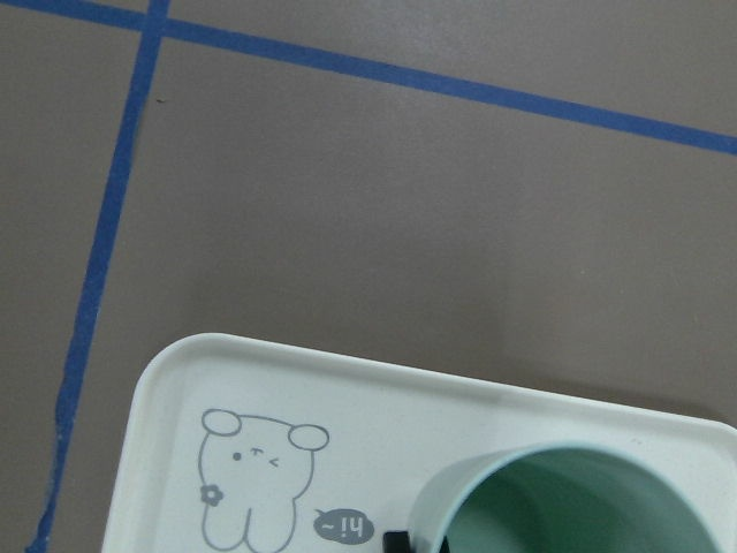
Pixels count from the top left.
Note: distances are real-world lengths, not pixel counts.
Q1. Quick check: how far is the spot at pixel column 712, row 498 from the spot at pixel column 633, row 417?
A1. 5.9 centimetres.

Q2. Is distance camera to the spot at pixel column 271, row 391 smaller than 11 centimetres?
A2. No.

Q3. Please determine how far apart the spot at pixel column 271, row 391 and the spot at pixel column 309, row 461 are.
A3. 3.8 centimetres.

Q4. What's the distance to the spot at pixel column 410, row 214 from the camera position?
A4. 26.9 centimetres.

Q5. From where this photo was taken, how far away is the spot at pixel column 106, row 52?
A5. 26.2 centimetres.

